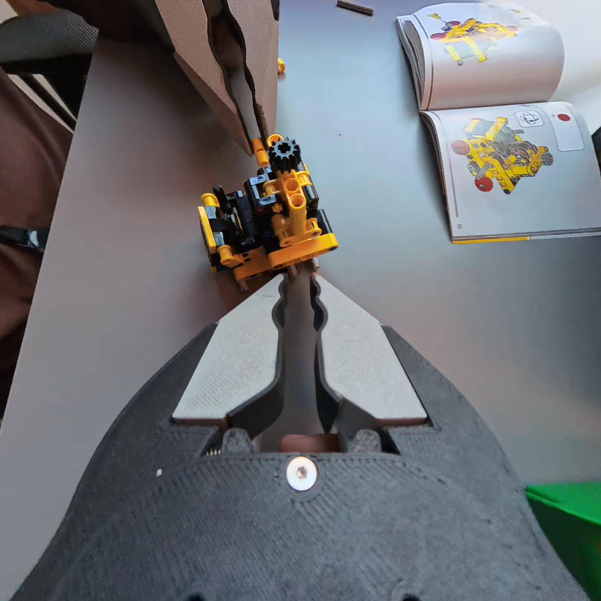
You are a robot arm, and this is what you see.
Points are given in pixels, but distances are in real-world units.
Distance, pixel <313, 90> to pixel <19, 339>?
They're about 0.362 metres apart.
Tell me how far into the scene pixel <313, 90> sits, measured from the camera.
Close to 0.218 metres.
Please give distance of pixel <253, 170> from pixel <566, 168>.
Looks like 0.218 metres.
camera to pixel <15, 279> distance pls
About 0.221 metres.
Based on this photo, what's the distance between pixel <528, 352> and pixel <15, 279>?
It comes to 0.392 metres.
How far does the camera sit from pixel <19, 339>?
The depth is 0.247 metres.
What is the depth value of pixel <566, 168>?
The depth is 0.170 metres.
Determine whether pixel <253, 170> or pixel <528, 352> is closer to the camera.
Pixel <528, 352> is the nearer one.
